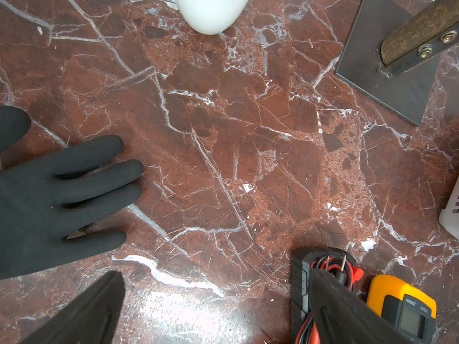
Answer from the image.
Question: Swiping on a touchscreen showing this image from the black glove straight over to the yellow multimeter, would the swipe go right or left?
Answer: Right.

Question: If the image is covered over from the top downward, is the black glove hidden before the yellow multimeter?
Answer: Yes.

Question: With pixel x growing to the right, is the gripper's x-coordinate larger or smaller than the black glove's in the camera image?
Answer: Larger.

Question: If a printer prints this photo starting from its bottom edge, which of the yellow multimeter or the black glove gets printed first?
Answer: The yellow multimeter.

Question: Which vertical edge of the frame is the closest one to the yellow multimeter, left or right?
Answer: Right.

